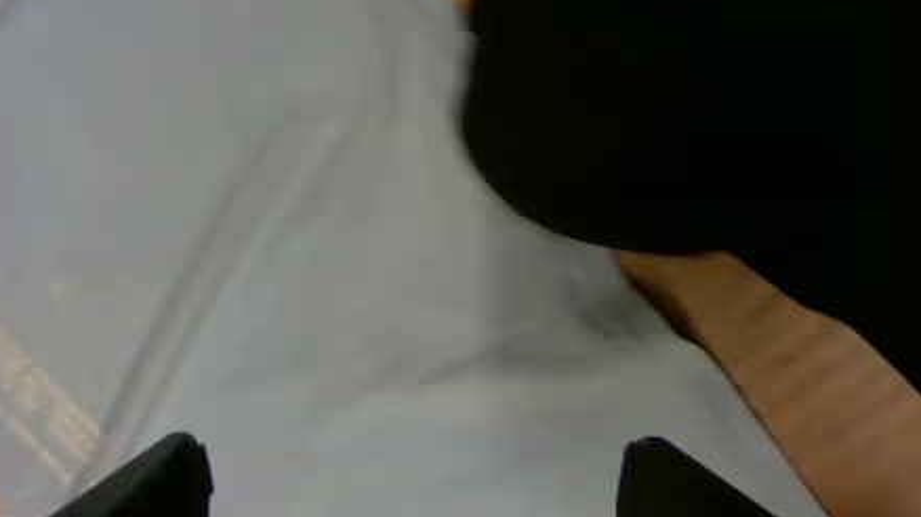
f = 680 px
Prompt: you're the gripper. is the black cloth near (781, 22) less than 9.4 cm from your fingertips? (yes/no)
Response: No.

